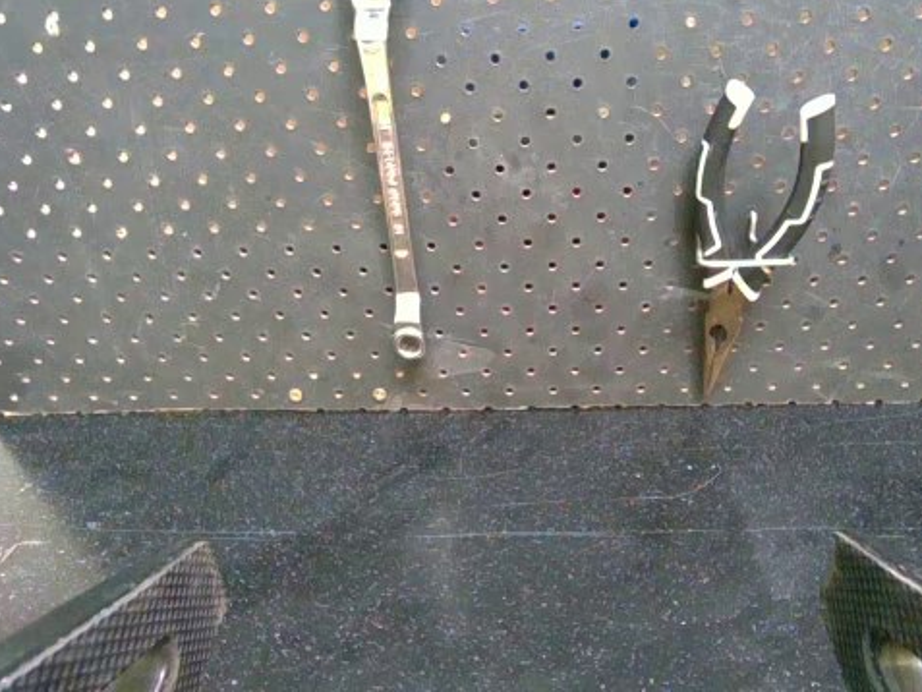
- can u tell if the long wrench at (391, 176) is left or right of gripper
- left
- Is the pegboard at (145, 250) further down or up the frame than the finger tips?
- up
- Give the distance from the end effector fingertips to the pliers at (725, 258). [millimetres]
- 268 mm
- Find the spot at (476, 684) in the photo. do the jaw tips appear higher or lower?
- higher
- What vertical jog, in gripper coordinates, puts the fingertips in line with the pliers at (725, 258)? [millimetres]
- 30 mm down
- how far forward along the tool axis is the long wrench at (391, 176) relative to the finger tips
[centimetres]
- 24 cm
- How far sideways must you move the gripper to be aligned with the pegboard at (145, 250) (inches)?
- 8 in to the left
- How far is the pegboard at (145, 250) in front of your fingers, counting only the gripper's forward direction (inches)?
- 10 in
